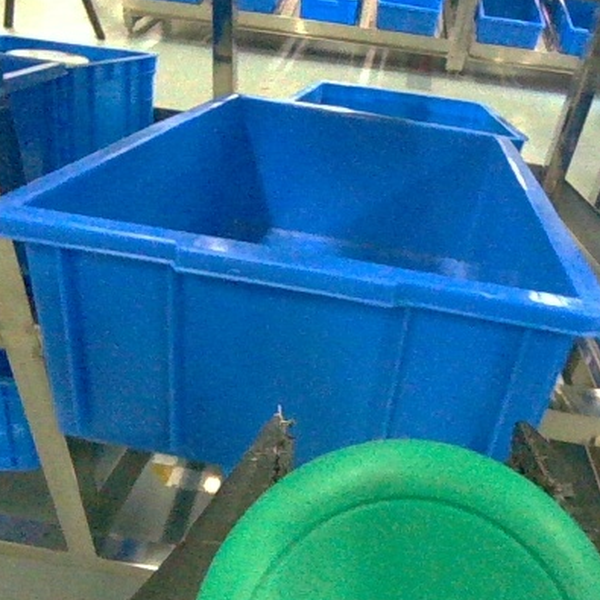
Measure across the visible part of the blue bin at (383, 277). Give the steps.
True span ~ 33.8 cm
Opposite edges: (33, 289), (589, 270)
Span in the image = sqrt((589 - 33)**2 + (289 - 270)**2) = 556 px
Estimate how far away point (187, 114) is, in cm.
61.9
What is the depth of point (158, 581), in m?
0.061
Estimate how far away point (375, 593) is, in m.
0.062
